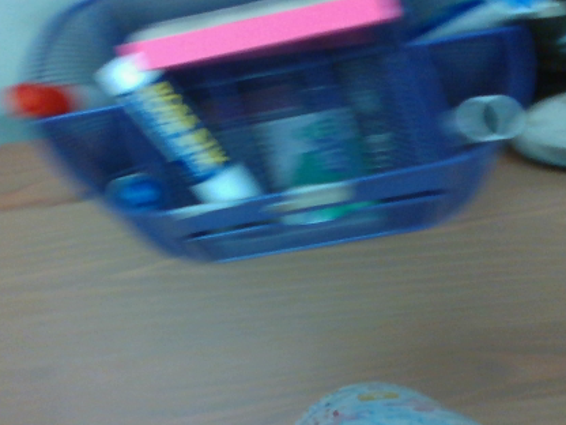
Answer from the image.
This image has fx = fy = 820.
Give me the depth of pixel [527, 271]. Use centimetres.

45.0 centimetres.

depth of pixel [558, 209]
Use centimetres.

Depth: 46.5 centimetres.

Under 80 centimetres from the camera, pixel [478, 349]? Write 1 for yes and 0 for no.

1

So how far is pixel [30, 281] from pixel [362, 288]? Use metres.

About 0.191 metres, straight-line.

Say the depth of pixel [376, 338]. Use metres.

Looks like 0.447 metres.

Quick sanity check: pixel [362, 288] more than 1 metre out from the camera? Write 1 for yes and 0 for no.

0

